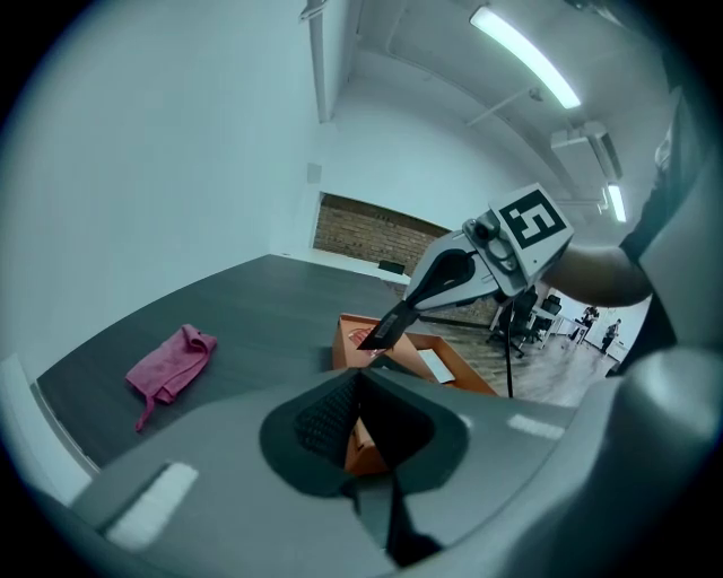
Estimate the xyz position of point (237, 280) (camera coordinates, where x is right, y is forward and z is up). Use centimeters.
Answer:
(-42.2, 53.5, 2.5)

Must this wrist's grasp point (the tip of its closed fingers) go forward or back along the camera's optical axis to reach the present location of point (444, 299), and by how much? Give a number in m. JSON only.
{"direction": "forward", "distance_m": 0.064}

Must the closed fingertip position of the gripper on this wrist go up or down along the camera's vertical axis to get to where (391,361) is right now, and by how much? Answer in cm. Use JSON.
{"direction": "down", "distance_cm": 5.2}

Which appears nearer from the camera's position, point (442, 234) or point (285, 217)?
point (285, 217)

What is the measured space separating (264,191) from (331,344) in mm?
859

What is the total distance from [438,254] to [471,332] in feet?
9.59

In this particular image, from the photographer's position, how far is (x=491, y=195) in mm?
1763

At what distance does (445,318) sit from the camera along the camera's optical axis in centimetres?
242.6

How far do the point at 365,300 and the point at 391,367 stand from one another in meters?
0.45

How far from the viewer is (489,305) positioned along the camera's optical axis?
8.027 ft

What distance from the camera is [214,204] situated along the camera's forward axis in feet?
1.42

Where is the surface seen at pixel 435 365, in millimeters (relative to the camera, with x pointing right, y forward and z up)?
(172, 335, -170)

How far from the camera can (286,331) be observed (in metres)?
0.36

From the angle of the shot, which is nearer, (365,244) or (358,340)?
(358,340)

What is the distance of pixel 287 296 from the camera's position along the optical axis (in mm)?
529

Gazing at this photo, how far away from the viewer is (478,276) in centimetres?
16.4

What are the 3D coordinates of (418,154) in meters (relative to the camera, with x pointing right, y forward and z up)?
(0.687, 1.554, 1.492)

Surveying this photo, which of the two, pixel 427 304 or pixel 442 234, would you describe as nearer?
pixel 427 304

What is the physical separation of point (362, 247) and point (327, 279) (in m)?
1.24

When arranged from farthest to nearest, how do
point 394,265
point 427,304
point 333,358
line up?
point 394,265 → point 333,358 → point 427,304

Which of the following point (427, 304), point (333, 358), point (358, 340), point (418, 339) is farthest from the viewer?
point (418, 339)

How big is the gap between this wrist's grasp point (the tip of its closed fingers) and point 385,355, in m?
0.15

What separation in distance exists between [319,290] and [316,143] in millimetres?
1641

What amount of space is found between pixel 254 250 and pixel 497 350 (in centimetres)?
305.8

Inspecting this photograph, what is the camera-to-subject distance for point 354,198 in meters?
1.67

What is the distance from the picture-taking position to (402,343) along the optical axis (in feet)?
0.96

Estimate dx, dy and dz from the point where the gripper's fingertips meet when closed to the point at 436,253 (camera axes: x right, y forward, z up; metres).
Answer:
(0.089, 0.085, 0.095)
